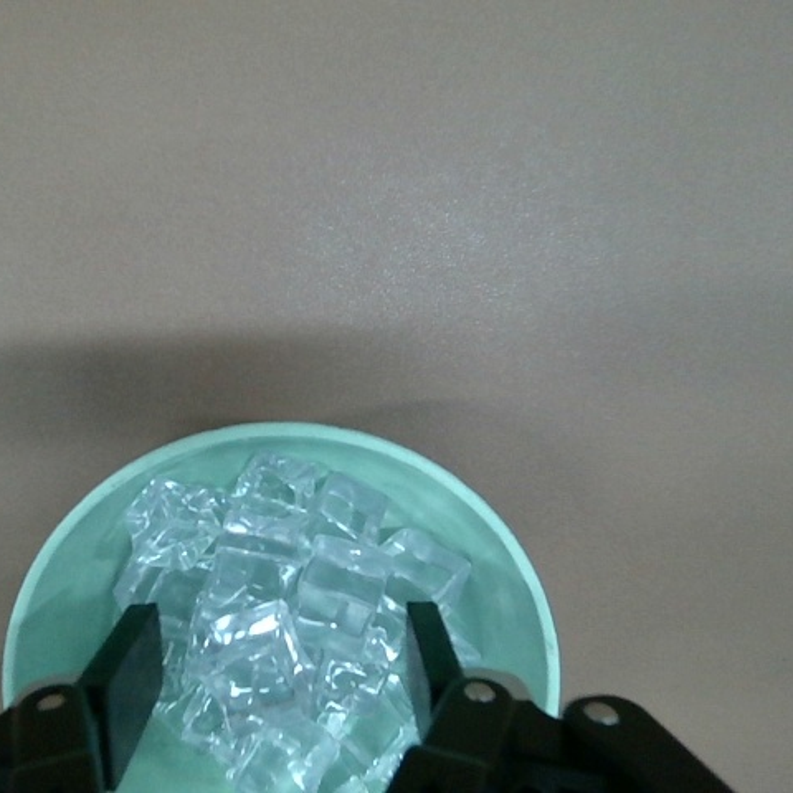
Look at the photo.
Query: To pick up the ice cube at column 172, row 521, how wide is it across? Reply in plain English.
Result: It's about 2.6 centimetres across.
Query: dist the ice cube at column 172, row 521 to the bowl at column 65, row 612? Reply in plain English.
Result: It comes to 3.6 centimetres.
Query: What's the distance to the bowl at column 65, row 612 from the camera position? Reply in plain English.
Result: That's 16.9 centimetres.
